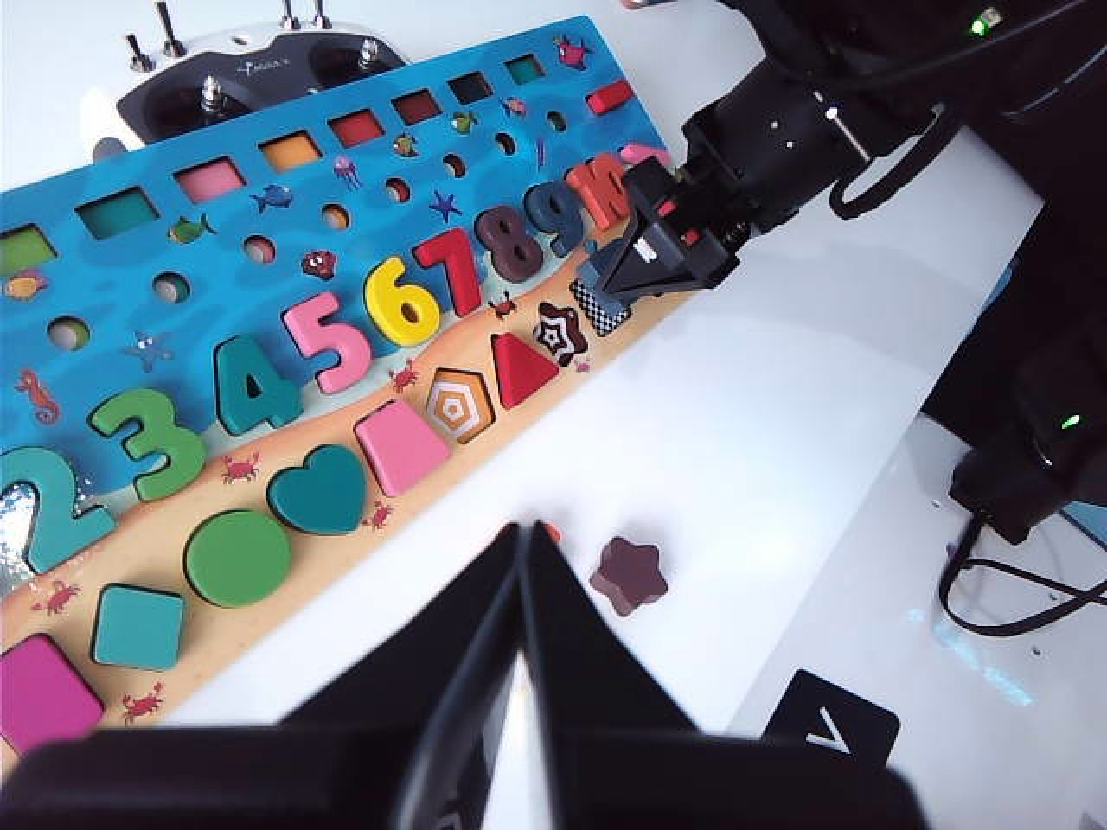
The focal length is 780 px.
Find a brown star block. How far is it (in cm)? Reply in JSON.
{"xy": [628, 578], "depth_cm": 36.6}
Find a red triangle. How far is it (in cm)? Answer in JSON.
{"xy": [524, 370], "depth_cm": 40.3}
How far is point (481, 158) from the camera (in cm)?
42.4
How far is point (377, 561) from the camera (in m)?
0.330
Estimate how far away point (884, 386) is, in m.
0.541
